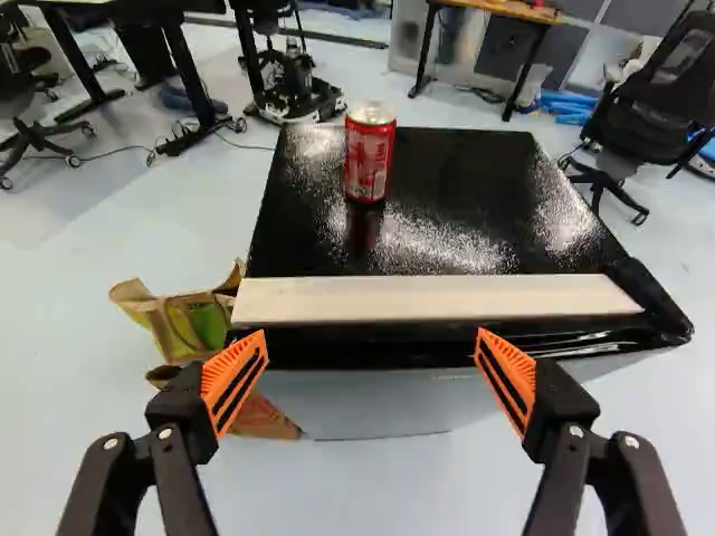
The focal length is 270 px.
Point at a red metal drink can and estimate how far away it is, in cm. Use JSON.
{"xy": [368, 152], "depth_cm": 31.0}
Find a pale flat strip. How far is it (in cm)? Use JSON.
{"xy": [436, 297], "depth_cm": 27.8}
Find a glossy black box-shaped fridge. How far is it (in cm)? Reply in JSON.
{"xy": [480, 201], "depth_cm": 38.4}
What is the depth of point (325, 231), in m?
0.327
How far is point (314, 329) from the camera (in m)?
0.255
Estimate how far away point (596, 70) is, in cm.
232.9
